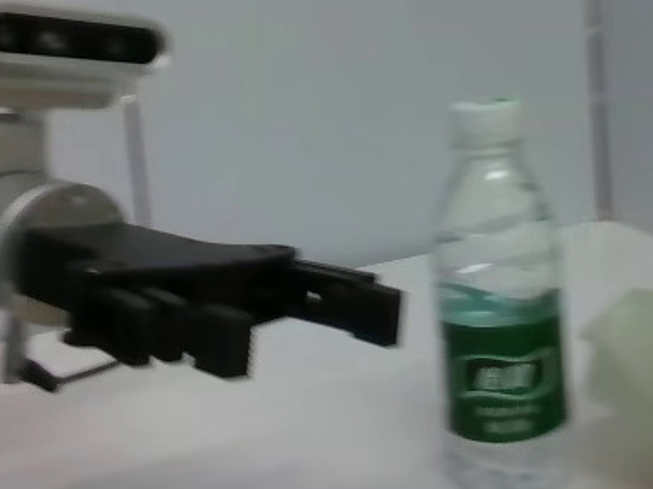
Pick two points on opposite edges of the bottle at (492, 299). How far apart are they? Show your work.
Actual size ≈ 5.5 cm
Opposite edges: (440, 302), (560, 296)
Size in pixels = √((560 − 440)² + (302 − 296)²) = 120 px
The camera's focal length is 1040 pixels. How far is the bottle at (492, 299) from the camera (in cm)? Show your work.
Depth = focal length × actual size ÷ size in pixels = 1040 × 5.5 ÷ 120 = 47.7 cm
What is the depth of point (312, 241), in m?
0.89
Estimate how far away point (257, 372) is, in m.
0.67
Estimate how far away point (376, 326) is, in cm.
40.0
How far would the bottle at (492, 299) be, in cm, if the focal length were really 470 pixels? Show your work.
Depth = focal length × actual size ÷ size in pixels = 470 × 5.5 ÷ 120 = 21.5 cm
